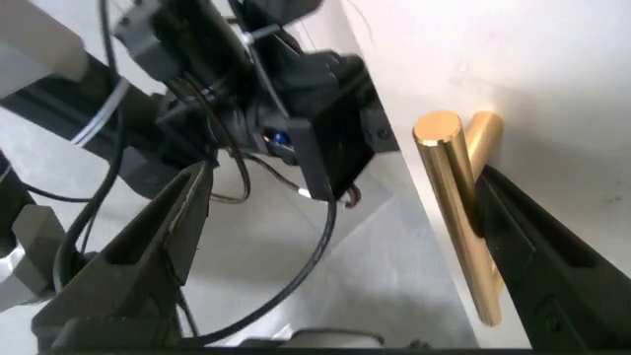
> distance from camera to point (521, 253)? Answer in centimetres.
Estimated at 9.5 cm.
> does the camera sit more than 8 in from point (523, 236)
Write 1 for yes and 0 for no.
0
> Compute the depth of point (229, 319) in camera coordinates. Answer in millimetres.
Estimated at 1046 mm.
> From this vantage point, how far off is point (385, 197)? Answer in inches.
Maybe 37.1 in.
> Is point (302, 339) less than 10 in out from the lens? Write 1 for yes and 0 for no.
0
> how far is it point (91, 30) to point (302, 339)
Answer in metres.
Best guess: 0.715 m.
